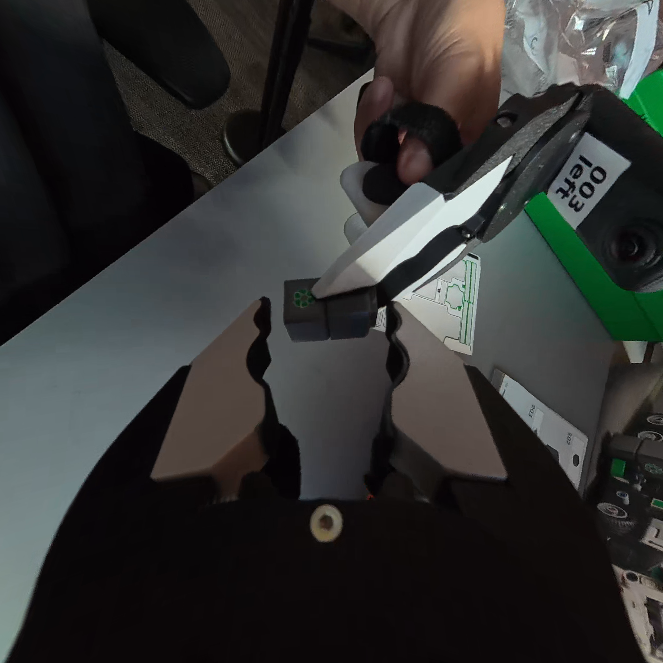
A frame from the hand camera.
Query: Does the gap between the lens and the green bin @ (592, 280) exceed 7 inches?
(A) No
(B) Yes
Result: B
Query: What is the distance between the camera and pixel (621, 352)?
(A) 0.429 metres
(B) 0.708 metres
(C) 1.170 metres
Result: A
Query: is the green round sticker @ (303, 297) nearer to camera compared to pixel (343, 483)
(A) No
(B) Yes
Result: B
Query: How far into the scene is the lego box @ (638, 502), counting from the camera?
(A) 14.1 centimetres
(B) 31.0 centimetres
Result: B
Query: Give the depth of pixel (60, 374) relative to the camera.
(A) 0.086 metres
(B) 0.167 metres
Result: B
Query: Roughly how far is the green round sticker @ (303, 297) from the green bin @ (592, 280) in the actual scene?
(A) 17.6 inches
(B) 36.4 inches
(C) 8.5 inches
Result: A
